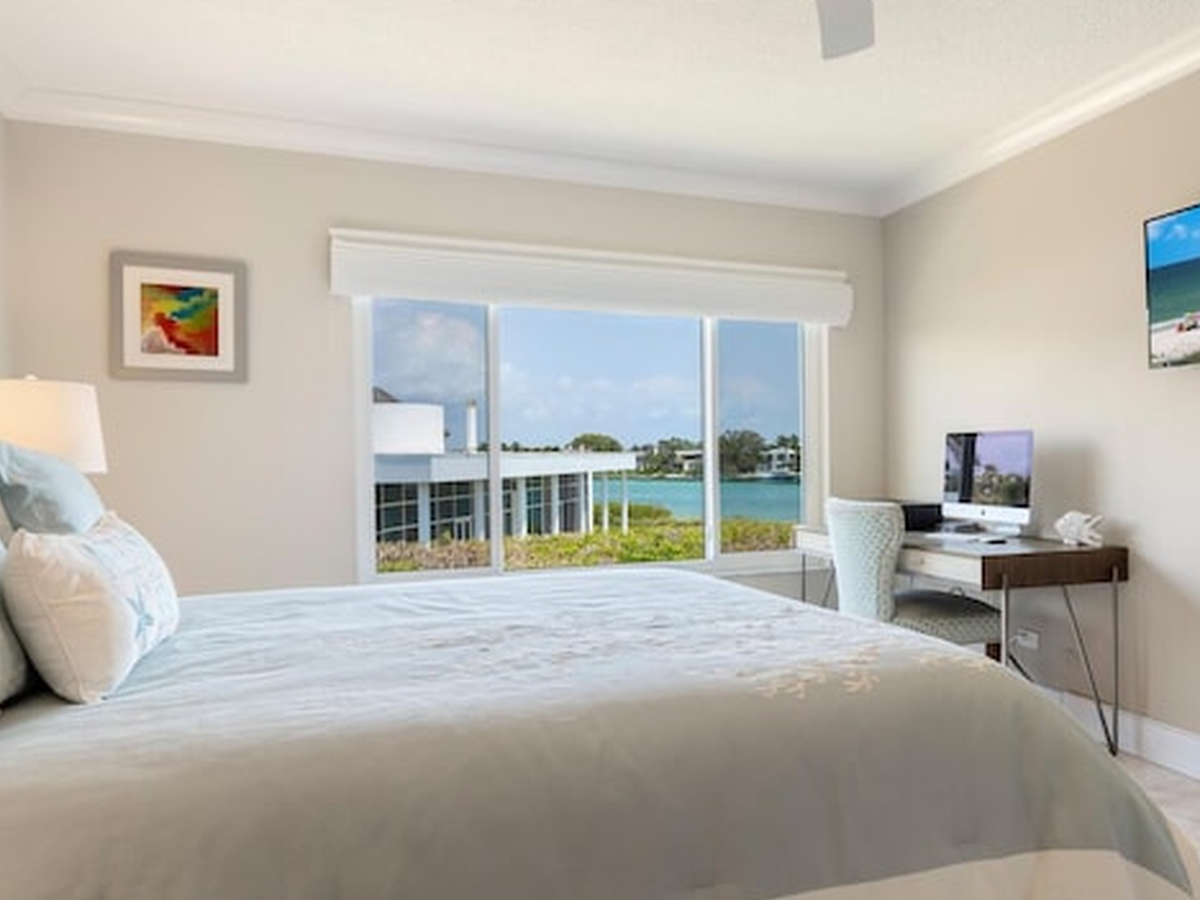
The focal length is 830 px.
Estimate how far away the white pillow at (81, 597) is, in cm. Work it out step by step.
Edge pixels: (103, 514), (102, 700)
True size ≈ 28.3 cm
Size in the image = √((103 − 102)² + (700 − 514)²) = 186 px
Distance = focal length × true size / size in the image = 830 × 28.3 / 186 = 126.3 cm
